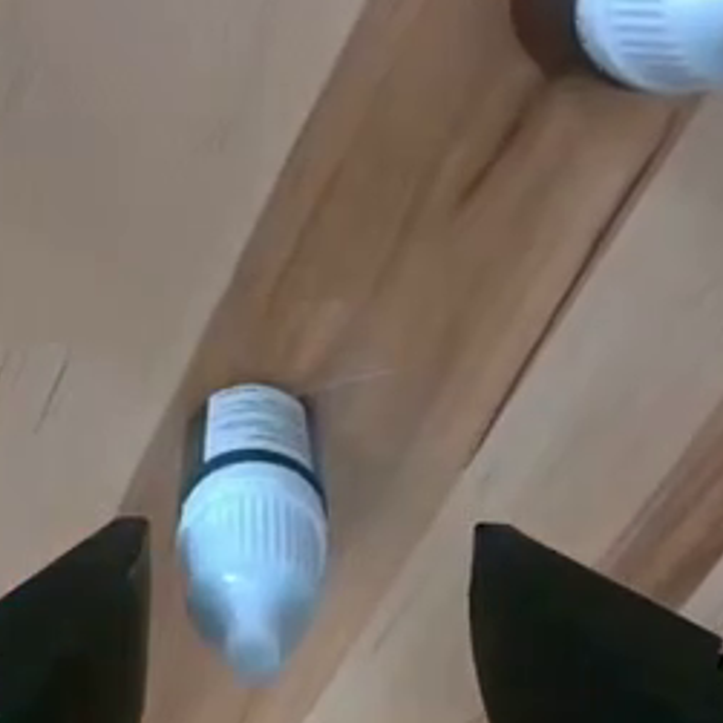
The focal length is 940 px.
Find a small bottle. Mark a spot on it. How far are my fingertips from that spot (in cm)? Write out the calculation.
Where the fingertips would meet: pixel (326, 572), depth ≈ 11.0 cm
Small bottle: pixel (254, 517), depth ≈ 10.6 cm
Ahead = object depth − fingertip depth = 10.6 − 11.0 = -0.4 cm
Right of the fingertips ≈ -0.8 cm
Down from the fingertips ≈ -0.7 cm
Straight-line distance = √(ahead² + right² + down²) = √((-0.4)² + (-0.8)² + (-0.7)²) = 1.1 cm
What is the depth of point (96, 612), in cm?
7.9
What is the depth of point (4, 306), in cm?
13.0
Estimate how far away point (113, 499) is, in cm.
14.2
